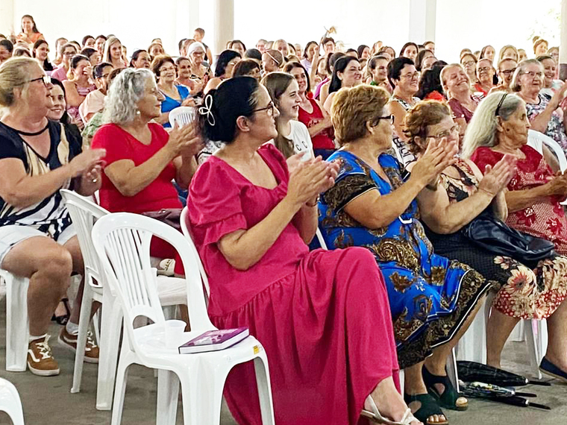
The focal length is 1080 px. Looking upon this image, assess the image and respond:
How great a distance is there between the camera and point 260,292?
10.3 feet

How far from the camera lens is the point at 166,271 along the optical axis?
12.7 feet

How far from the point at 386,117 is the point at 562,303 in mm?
1039

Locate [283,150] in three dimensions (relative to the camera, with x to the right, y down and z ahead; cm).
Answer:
(0, -26, 452)

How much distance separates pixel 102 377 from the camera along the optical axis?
3.59m

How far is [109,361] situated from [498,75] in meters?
5.79

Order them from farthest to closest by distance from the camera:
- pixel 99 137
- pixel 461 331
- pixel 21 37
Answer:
pixel 21 37
pixel 99 137
pixel 461 331

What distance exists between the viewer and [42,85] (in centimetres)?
401

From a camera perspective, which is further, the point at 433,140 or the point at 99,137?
the point at 99,137

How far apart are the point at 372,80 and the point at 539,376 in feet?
13.1

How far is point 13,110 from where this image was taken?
398 cm

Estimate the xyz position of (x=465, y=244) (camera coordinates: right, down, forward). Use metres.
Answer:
(0.65, 0.12, 3.86)

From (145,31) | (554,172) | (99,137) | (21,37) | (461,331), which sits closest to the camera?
(461,331)

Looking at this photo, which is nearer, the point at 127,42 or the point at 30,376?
the point at 30,376

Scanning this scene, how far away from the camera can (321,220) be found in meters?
3.53

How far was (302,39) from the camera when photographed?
15735 mm

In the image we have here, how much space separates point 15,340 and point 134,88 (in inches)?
42.1

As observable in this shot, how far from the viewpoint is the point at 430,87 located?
6.90 metres

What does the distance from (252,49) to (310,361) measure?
21.3 feet

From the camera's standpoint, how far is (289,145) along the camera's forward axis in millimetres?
4535

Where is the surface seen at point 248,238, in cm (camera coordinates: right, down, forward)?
(-10, 8, 307)

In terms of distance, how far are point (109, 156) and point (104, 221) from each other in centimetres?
103
